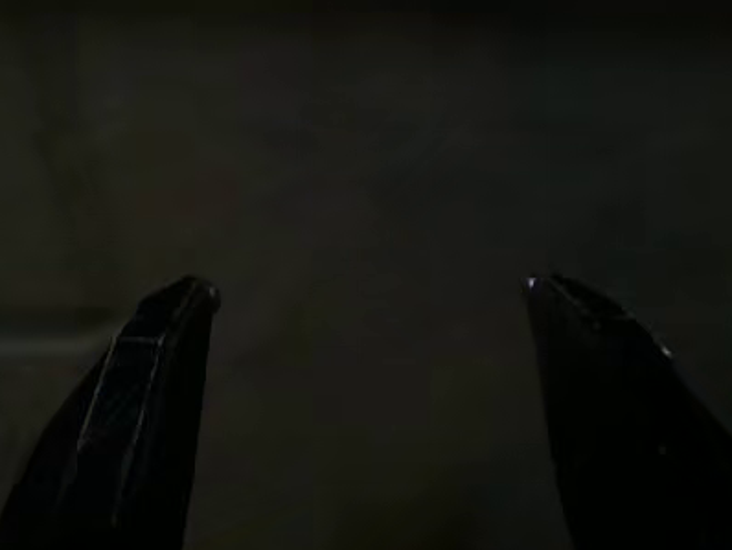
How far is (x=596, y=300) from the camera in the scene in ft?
0.319

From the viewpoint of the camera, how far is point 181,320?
9.1 centimetres

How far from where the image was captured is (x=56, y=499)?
7.0cm

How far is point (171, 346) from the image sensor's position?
86 mm

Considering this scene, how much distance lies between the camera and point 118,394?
0.258 ft

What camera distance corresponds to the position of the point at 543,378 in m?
0.107

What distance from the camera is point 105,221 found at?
0.756ft
